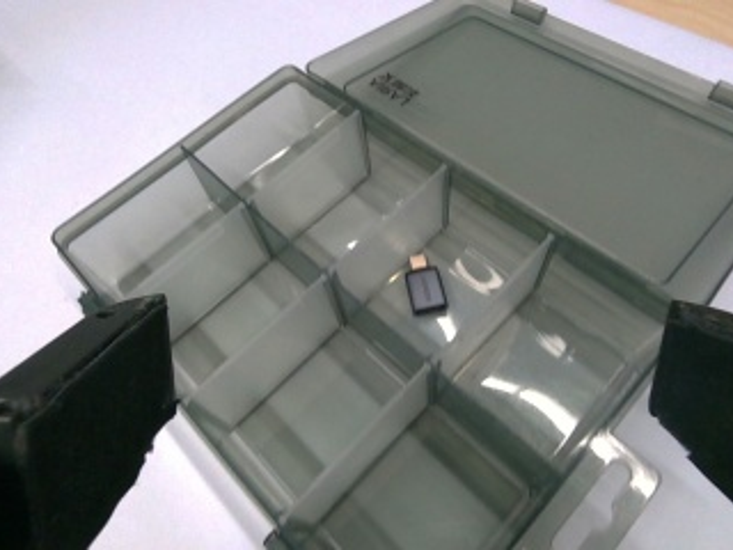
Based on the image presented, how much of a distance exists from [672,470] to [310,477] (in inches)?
4.94

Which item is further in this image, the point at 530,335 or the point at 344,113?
the point at 344,113

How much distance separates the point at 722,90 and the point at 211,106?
26.3cm

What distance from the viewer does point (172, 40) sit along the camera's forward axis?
323 mm

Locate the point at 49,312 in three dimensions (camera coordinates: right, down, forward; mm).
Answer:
(-148, 18, 230)

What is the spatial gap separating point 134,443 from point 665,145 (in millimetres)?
247

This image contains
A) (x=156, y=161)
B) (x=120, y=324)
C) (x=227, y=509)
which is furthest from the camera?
(x=156, y=161)

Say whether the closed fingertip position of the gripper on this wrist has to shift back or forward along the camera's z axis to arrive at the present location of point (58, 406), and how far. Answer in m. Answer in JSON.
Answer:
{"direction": "back", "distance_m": 0.054}

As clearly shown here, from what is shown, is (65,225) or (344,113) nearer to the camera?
(65,225)

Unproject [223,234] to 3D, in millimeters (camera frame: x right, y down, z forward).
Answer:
(-56, -16, 195)

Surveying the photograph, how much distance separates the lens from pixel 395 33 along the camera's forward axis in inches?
10.71

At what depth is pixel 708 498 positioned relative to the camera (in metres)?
0.165

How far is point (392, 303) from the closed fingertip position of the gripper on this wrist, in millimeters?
97

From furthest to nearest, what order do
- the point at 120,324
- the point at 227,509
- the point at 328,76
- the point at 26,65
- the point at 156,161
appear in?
the point at 26,65 > the point at 328,76 > the point at 156,161 > the point at 227,509 > the point at 120,324

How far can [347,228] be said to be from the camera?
0.232 meters

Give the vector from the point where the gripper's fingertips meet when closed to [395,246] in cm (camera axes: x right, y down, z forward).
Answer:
(0.4, -1.8, 8.7)

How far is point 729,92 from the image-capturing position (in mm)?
234

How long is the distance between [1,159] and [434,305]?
0.878 feet

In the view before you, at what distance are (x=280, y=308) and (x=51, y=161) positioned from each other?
0.175m

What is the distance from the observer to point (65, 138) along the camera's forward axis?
288 millimetres

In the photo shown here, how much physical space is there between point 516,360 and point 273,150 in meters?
0.154

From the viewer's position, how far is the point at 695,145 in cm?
22.7

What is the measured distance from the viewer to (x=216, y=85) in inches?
11.61

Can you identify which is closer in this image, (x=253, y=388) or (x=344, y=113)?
(x=253, y=388)

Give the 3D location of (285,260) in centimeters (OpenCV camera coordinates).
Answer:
(-3.5, -0.6, 21.5)

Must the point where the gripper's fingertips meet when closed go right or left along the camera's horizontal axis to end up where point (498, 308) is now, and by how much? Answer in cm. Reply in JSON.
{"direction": "right", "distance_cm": 3.9}

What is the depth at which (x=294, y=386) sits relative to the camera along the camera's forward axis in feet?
0.648
